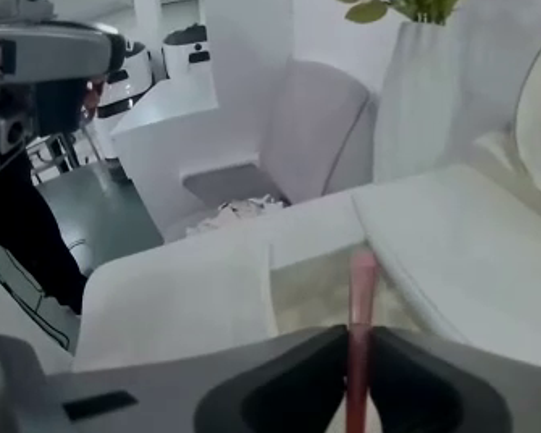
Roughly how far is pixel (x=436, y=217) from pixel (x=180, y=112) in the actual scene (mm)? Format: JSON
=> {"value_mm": 819}
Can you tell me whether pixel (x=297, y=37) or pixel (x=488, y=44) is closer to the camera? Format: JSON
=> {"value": "pixel (x=488, y=44)"}
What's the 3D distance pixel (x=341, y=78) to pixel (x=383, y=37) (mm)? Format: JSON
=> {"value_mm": 127}
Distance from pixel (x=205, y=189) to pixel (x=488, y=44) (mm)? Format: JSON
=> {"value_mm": 845}
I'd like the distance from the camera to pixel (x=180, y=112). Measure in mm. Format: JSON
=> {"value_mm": 770}
